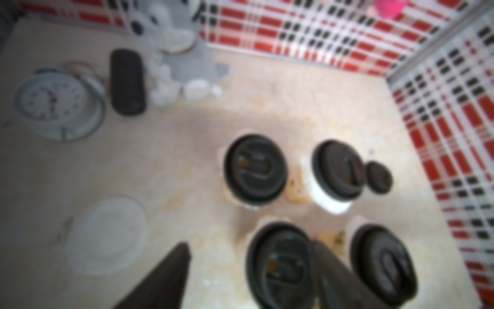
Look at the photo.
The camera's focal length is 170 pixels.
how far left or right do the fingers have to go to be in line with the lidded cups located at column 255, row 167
0.7cm to the right
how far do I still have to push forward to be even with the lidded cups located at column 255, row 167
12.5cm
